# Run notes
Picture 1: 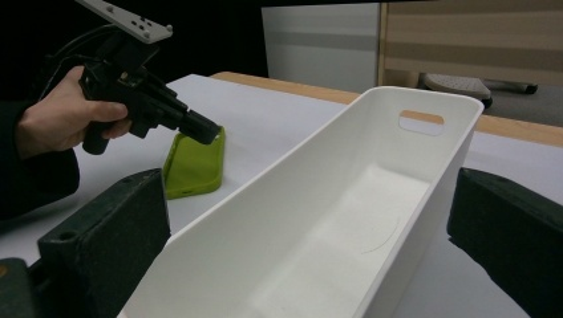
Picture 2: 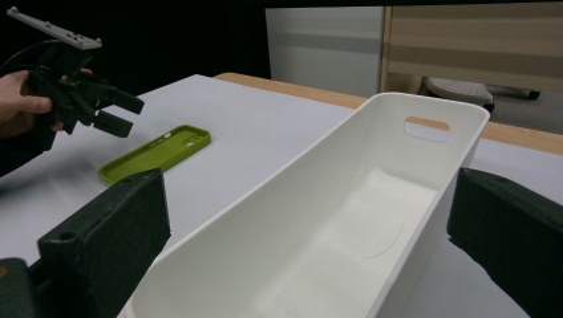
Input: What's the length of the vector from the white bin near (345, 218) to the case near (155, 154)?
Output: 0.295 m.
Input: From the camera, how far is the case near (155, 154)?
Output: 0.425 m.
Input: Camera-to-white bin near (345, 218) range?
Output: 0.274 m.
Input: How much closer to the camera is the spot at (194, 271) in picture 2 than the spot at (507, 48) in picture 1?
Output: 0.961 m.
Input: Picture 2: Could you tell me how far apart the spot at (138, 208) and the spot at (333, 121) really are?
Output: 0.402 m.
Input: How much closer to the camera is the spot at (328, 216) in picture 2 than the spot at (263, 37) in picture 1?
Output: 1.486 m.
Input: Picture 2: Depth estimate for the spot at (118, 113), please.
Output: 0.589 m.
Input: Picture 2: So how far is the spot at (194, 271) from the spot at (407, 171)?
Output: 0.239 m.
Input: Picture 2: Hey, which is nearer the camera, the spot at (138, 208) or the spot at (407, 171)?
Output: The spot at (138, 208).
